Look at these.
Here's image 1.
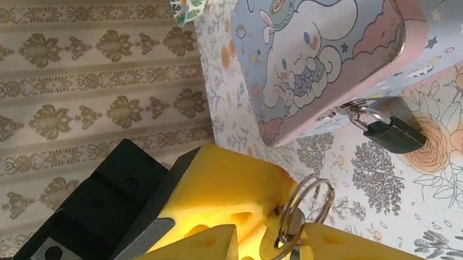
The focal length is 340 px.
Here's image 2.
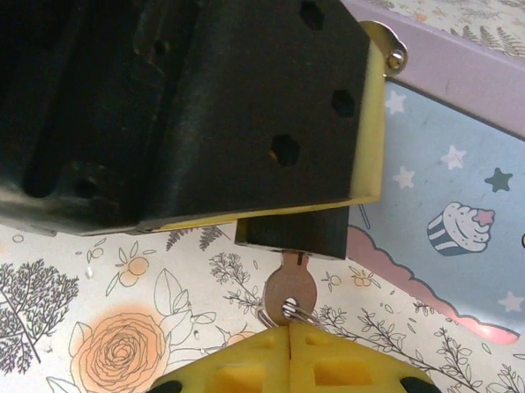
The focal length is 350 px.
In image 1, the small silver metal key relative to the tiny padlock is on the left.
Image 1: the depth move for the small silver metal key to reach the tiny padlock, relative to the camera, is farther
